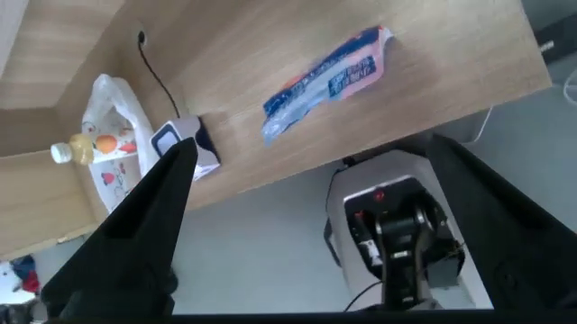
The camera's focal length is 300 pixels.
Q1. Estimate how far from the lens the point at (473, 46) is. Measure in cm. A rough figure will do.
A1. 32 centimeters.

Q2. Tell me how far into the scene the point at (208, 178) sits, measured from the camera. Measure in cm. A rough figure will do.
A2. 61 centimeters.

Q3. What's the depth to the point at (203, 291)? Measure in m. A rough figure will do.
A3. 1.96 meters.

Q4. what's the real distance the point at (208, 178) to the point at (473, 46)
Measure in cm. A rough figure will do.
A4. 50 centimeters.

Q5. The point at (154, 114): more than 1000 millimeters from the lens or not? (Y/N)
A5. N.

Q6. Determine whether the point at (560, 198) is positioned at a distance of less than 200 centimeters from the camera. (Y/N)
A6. Y.

